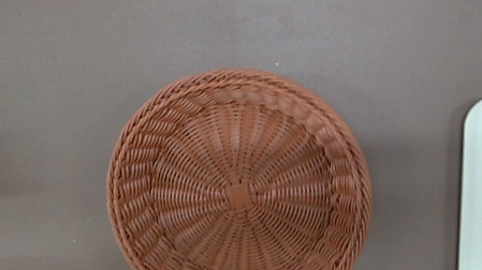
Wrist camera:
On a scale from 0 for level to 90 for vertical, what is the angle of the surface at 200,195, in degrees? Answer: 1
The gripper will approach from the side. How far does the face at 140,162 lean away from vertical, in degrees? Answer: 31
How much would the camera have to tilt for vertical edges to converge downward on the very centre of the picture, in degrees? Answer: 11
